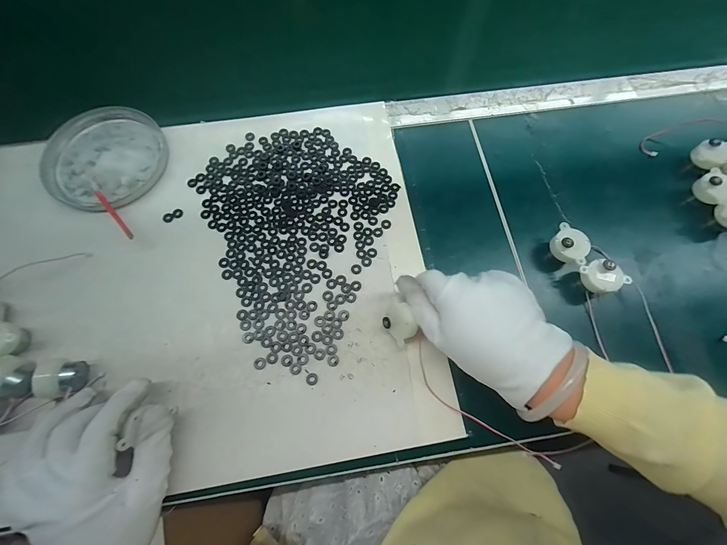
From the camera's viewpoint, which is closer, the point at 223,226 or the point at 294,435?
the point at 294,435

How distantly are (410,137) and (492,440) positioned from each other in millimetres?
326

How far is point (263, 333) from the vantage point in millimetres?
290

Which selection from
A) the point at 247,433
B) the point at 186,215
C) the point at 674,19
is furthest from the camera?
the point at 674,19

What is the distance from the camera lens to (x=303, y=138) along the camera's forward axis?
36.0cm

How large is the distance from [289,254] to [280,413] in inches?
5.93

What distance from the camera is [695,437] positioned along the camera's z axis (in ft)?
0.598

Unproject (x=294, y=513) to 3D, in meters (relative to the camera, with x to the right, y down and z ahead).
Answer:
(-0.082, 0.283, 0.360)

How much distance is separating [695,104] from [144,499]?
2.312 ft

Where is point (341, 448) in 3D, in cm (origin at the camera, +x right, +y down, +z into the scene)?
(-1.9, 15.0, 26.1)

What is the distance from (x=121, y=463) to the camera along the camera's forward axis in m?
0.227

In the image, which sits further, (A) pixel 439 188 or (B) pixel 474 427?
(A) pixel 439 188

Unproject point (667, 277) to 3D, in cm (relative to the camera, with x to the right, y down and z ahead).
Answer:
(30.9, 0.5, 31.1)

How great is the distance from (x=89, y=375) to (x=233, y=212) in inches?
7.65

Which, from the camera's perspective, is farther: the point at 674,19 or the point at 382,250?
the point at 674,19

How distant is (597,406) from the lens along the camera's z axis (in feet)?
0.655

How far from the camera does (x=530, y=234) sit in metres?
0.329

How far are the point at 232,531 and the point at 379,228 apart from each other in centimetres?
38.8

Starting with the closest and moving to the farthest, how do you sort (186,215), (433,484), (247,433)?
(247,433)
(433,484)
(186,215)

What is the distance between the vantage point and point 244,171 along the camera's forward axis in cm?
34.6

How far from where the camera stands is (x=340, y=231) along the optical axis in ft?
1.067

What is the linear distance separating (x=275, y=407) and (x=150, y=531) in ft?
0.388

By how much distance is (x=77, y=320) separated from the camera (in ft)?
0.981
